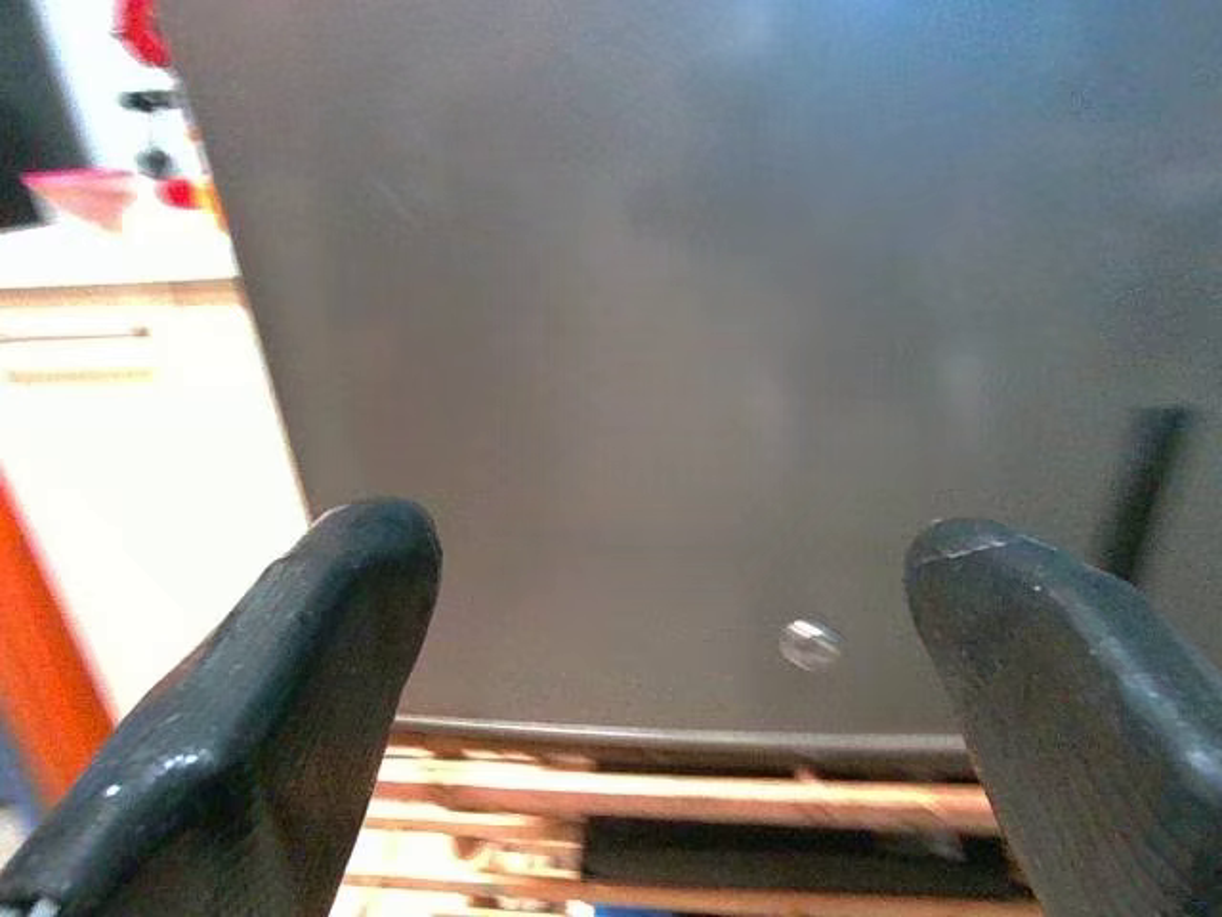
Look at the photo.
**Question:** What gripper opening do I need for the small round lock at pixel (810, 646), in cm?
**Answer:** 2.6

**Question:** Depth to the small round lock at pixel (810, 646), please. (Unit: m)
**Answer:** 0.310

